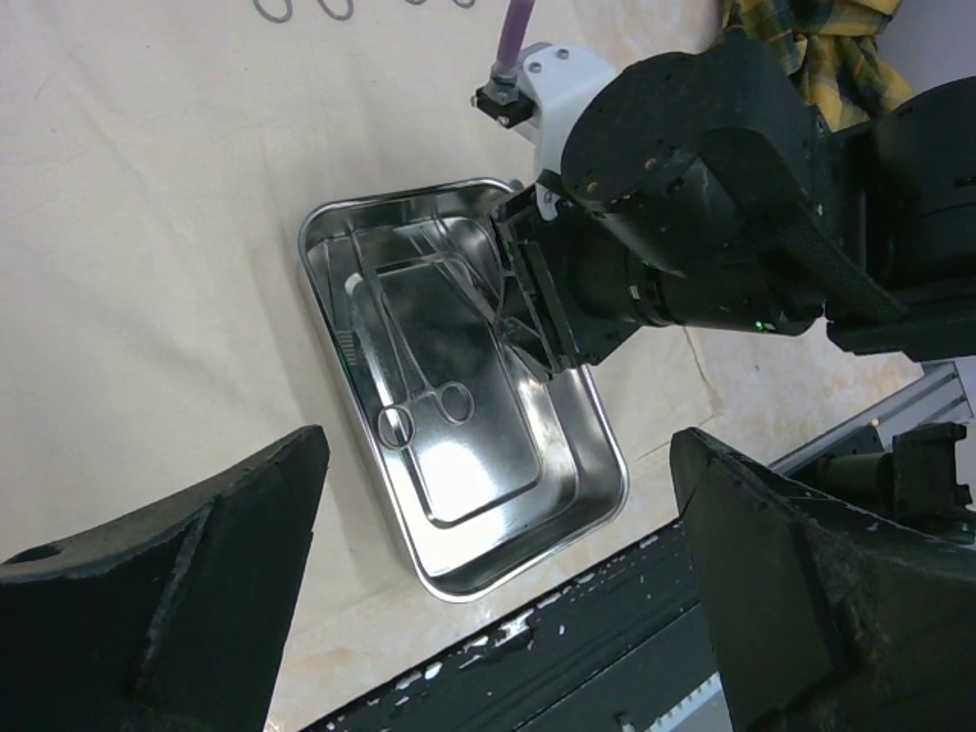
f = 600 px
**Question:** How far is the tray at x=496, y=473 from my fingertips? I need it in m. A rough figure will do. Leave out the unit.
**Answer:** 0.26

